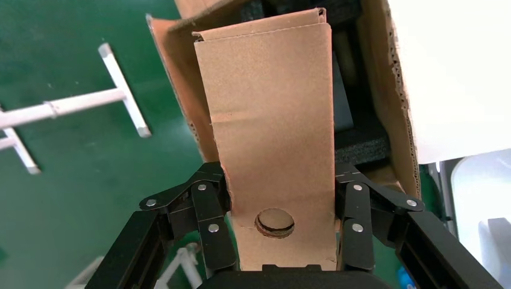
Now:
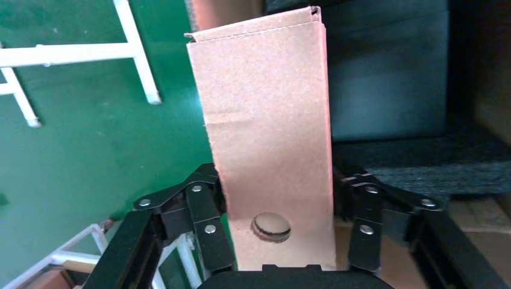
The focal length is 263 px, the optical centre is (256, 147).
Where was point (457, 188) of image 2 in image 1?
[355, 162]
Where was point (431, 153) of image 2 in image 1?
[339, 142]
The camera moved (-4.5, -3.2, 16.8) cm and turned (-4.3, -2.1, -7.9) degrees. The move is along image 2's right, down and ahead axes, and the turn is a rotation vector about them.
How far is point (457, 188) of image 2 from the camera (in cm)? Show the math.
Same point in image 1: (355, 162)
Lens distortion: small
With the camera's turn undone = (355, 162) rotated by (4.3, 2.1, 7.9) degrees = (364, 157)
Parallax in x = 364 - 457 = -93 px
Pixels from centre = 364 - 256 = 108 px
Depth = (focal length * move right - pixels from centre * move ahead) / parallax = (263 * (-4.5) - 108 * 16.8) / (-93) = (-1183.5 - 1814.4) / (-93) = -2997.9 / (-93) = 32.2 cm
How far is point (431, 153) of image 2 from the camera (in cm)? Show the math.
Same point in image 1: (339, 142)
Lens distortion: small
With the camera's turn undone = (339, 142) rotated by (4.3, 2.1, 7.9) degrees = (351, 134)
Parallax in x = 351 - 431 = -80 px
Pixels from centre = 351 - 256 = 95 px
Depth = (focal length * move right - pixels from centre * move ahead) / parallax = (263 * (-4.5) - 95 * 16.8) / (-80) = (-1183.5 - 1596) / (-80) = -2779.5 / (-80) = 34.7 cm
